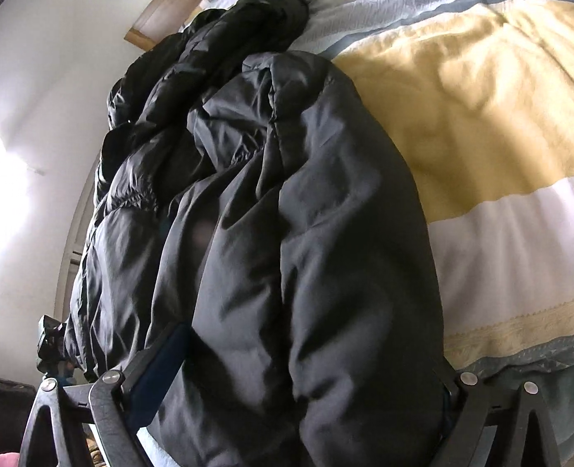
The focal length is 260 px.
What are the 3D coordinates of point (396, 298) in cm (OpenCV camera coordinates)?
(3.1, 1.8, 6.7)

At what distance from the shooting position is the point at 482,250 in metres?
0.087

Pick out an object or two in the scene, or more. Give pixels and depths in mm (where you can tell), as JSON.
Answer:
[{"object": "jacket", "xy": [284, 240], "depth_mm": 89}, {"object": "bed", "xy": [491, 95]}]

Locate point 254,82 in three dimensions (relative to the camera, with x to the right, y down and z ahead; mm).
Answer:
(-22, -105, 155)

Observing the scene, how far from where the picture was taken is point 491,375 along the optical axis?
69 mm

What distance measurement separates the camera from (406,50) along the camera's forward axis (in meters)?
0.143

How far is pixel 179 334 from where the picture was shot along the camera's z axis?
95 mm

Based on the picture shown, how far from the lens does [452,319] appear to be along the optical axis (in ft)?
0.287

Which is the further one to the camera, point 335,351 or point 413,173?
point 413,173

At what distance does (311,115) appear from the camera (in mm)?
107

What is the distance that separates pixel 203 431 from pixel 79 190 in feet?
6.242

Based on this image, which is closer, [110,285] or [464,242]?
[464,242]

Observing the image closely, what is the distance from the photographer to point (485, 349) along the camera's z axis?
2.94 inches

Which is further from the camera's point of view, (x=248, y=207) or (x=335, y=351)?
(x=248, y=207)

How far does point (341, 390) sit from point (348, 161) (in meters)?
0.073

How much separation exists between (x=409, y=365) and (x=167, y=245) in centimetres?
13.4

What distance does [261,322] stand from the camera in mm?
80

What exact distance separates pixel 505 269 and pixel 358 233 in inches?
2.89
